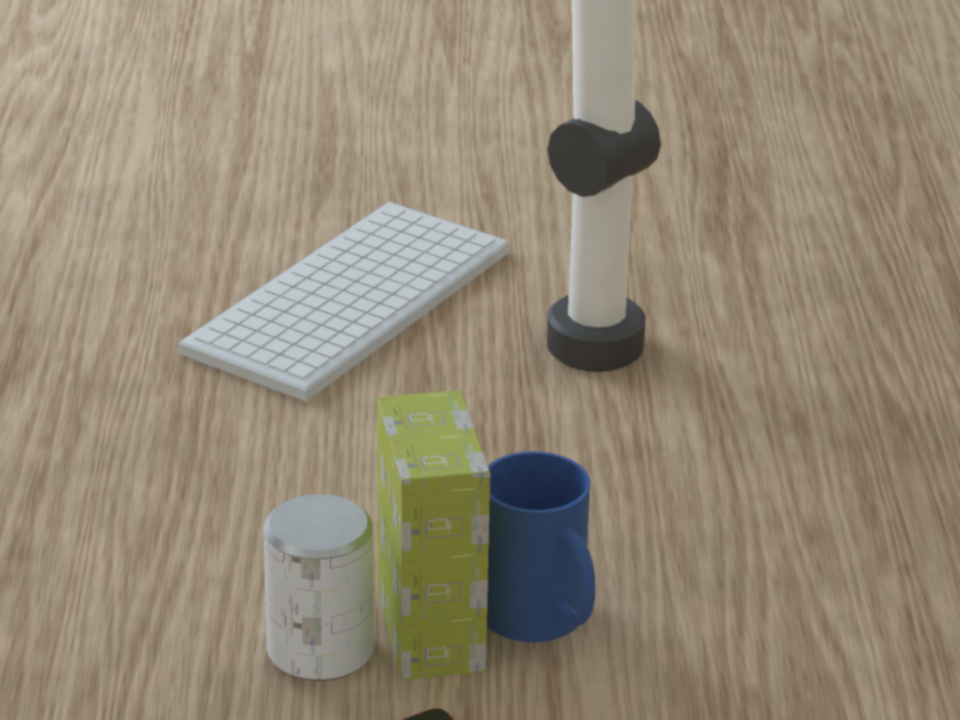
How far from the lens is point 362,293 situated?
2.254 metres

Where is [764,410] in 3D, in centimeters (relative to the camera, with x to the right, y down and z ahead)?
(22.8, 4.0, 213.8)

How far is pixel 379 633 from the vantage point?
1.878 meters

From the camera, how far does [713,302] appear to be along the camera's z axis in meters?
2.285

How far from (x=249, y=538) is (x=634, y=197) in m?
0.633

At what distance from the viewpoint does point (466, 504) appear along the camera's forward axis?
1.766 meters

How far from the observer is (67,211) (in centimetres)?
240.7

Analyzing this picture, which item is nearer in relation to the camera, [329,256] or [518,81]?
[329,256]

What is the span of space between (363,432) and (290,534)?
0.320 m

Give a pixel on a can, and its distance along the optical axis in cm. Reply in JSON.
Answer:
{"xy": [319, 587], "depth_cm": 178.5}

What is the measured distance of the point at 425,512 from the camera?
5.783 feet

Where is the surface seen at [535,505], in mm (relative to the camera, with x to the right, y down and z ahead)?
(40, 104, 1900)

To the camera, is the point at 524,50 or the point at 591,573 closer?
the point at 591,573

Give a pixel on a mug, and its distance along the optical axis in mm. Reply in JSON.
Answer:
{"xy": [538, 547], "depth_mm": 1830}

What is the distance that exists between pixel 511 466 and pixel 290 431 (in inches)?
11.05

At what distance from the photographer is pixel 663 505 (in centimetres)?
202.0

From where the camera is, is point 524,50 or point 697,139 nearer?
point 697,139

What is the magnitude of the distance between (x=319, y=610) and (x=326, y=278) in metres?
0.537

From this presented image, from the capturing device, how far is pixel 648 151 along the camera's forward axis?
2.112 metres
